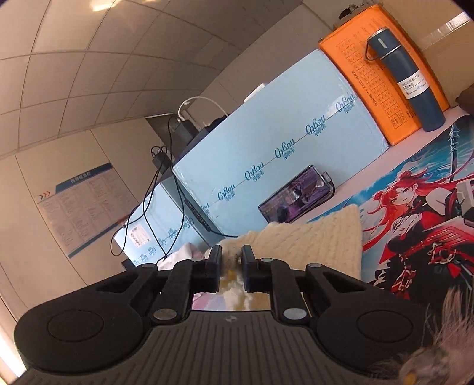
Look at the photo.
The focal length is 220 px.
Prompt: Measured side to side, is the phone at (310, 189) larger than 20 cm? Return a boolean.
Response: False

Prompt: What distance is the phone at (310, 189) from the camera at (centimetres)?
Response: 46 cm.

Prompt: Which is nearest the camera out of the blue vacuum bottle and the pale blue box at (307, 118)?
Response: The blue vacuum bottle.

